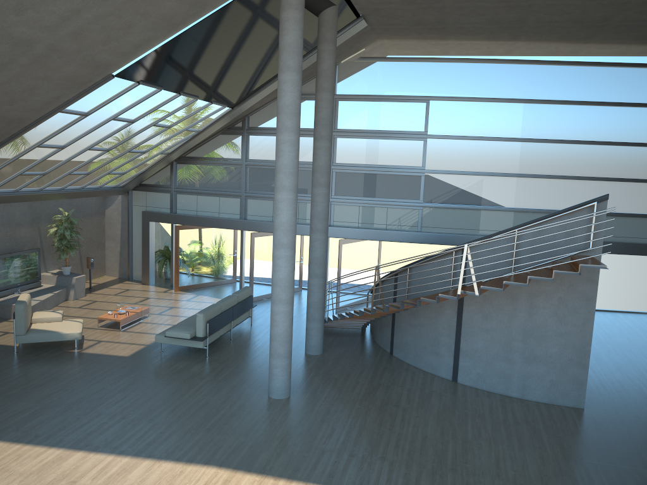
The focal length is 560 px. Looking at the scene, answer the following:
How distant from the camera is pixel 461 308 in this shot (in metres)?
10.2

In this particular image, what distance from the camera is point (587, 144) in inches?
556

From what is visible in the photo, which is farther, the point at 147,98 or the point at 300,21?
the point at 147,98

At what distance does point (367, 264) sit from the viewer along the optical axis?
16.1 m

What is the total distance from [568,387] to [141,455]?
6.92 metres

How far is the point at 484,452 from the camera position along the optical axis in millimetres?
7882

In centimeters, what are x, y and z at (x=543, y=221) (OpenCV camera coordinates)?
(364, -34, 925)

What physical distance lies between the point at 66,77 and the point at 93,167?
207 inches

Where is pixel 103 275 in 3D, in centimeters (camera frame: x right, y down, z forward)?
(-716, 108, 1826)

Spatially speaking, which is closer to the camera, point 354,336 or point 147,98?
point 147,98

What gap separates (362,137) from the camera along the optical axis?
14799 mm

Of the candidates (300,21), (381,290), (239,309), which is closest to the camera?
(300,21)

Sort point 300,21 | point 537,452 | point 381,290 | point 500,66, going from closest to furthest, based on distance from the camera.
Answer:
point 537,452
point 300,21
point 381,290
point 500,66

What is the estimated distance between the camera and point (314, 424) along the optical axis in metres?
8.52

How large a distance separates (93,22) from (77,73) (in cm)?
144

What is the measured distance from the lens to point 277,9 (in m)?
9.72

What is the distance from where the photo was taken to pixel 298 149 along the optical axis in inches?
351

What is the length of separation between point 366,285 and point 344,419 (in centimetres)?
770

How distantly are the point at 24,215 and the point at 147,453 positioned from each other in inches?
385

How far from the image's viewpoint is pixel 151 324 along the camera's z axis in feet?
43.5

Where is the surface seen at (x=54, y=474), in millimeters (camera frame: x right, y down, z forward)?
(-3302, 2852, 6882)

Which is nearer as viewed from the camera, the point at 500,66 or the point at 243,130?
the point at 500,66

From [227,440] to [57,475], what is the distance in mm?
2163
